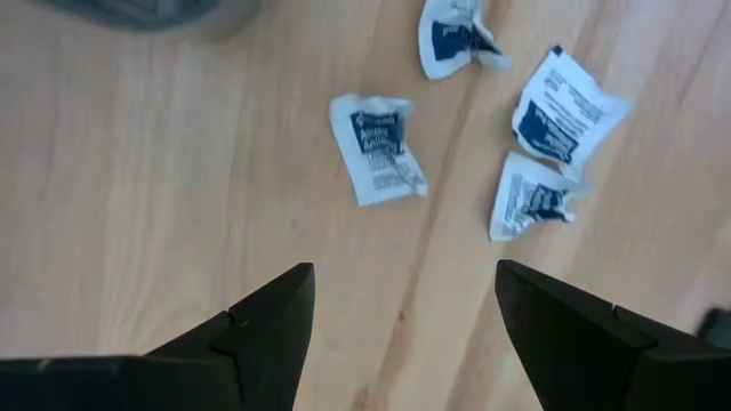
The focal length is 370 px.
Q: Which of the two gets the smaller horizontal pixel coordinate, the small white packet at (367, 118) or the white printed paper packet at (537, 193)?
A: the small white packet
Q: From the camera's viewpoint, would 'go left of the small white packet at (367, 118)' be a good hint for finding the white printed paper packet at (537, 193)?
A: no
Q: After a quarter turn clockwise of the image, which of the small white packet at (367, 118) or the white printed paper packet at (537, 193) lies closer to the right edge?
A: the small white packet
